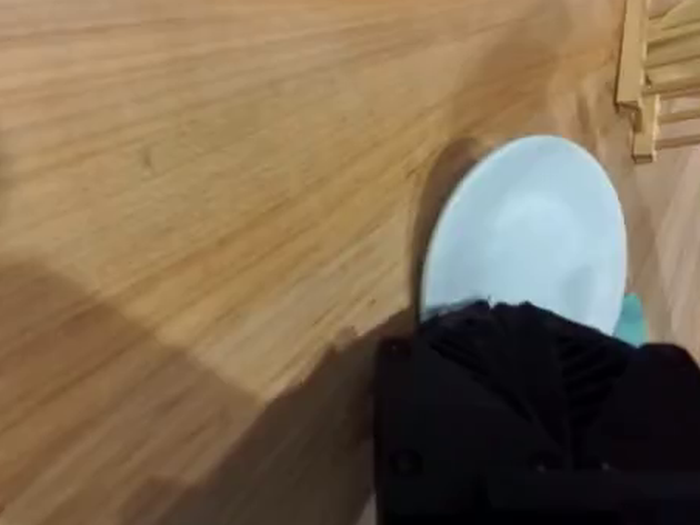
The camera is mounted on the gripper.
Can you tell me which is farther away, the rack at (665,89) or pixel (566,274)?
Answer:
The rack at (665,89) sits farther back.
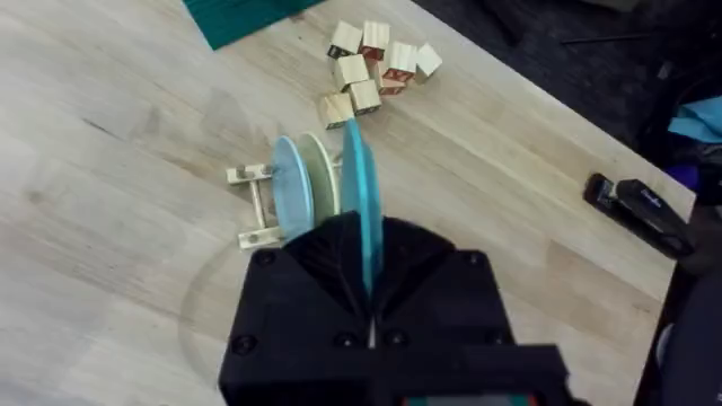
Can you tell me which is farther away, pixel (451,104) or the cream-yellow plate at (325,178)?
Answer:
Pixel (451,104) sits farther back.
